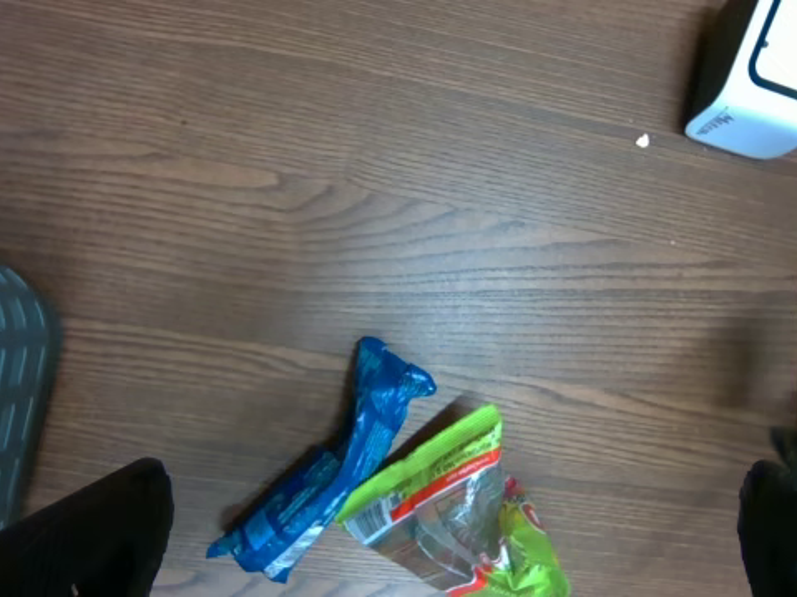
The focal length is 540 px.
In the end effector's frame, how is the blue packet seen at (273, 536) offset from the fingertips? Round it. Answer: The TCP reaches the blue packet seen at (273, 536) after a tool-frame translation of 11 centimeters left, 21 centimeters down and 17 centimeters forward.
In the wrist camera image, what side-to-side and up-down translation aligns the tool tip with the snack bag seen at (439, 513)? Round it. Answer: The alignment correction needed for the snack bag seen at (439, 513) in the gripper frame is 1 centimeter left and 20 centimeters down.
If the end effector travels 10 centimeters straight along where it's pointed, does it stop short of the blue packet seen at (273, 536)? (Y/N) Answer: Y.
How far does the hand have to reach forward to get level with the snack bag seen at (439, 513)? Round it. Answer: In the gripper's forward direction, the gap from the tips to the snack bag seen at (439, 513) measures 18 centimeters.
